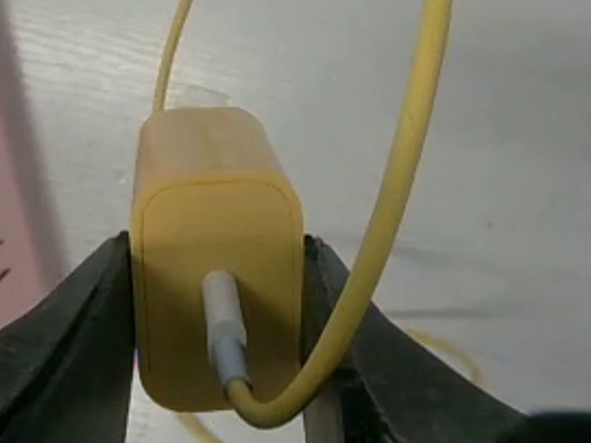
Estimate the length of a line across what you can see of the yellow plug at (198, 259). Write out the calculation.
Actual size ≈ 2.7 cm
Edge pixels: (134, 259), (302, 259)
Apparent size = 302 − 134 = 168 px
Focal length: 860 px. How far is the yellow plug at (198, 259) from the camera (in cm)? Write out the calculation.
Depth = focal length × actual size ÷ apparent size = 860 × 2.7 ÷ 168 = 13.8 cm
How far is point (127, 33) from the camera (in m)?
0.352
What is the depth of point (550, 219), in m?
0.330
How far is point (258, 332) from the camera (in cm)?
14.0
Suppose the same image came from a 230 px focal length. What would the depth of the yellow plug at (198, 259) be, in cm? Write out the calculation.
Depth = focal length × actual size ÷ apparent size = 230 × 2.7 ÷ 168 = 3.7 cm
